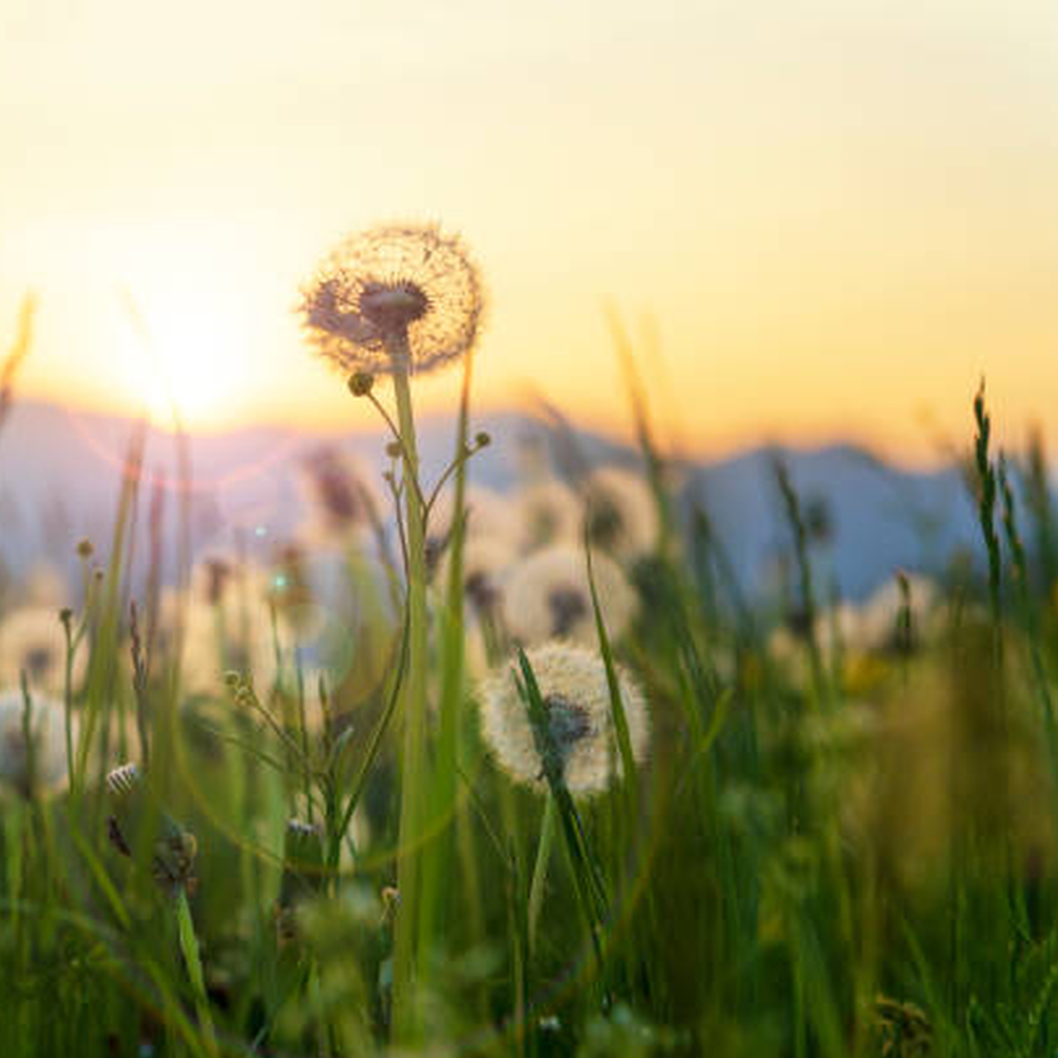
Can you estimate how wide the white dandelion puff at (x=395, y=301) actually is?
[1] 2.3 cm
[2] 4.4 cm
[2] 4.4 cm

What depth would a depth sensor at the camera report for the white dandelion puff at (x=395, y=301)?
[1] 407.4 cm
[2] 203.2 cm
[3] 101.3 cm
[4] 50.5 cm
[4] 50.5 cm

